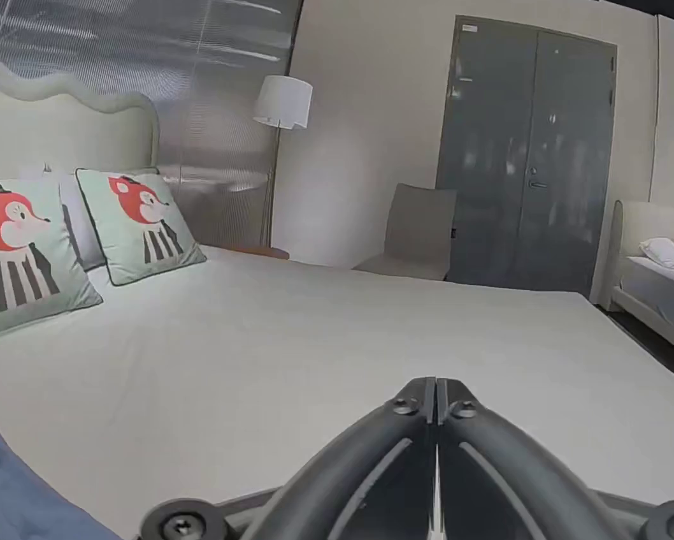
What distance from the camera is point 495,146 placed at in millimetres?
2522

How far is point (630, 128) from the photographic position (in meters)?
2.125

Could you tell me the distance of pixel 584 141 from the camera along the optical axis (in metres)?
2.290

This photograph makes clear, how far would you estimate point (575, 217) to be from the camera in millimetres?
2457

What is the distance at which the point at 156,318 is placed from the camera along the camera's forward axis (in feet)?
2.726

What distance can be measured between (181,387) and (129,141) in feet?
4.385

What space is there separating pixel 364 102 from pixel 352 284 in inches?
80.75

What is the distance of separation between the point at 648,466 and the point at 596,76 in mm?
3088

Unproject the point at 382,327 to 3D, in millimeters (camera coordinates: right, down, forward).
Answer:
(109, 143, 892)

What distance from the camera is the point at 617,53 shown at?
6.562ft

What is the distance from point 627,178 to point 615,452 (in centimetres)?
290.1

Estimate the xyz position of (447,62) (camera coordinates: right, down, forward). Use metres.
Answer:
(0.806, -1.661, 2.469)

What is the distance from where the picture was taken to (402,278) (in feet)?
4.338

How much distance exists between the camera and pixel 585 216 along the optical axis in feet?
7.970

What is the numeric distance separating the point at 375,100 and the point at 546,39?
1541 mm

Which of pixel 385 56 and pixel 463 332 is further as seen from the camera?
pixel 385 56

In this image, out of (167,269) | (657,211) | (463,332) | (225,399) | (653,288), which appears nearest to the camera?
(225,399)

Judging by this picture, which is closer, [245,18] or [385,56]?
[245,18]

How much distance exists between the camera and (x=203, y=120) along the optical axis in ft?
6.704

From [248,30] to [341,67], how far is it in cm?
87.9

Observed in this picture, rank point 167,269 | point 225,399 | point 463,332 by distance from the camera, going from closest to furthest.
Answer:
1. point 225,399
2. point 463,332
3. point 167,269

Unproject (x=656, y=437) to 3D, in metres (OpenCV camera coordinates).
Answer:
(0.481, 0.302, 0.386)

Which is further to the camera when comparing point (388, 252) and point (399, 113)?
point (399, 113)
